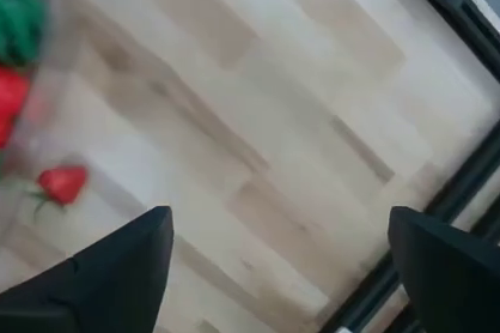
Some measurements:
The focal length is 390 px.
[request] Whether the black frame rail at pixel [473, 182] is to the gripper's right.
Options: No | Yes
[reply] Yes
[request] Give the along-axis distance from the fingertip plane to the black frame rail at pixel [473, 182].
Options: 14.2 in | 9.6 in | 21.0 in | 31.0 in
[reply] 9.6 in
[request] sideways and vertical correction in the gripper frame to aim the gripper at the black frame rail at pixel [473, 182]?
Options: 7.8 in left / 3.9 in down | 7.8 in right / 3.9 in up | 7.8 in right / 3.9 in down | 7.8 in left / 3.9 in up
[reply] 7.8 in right / 3.9 in down
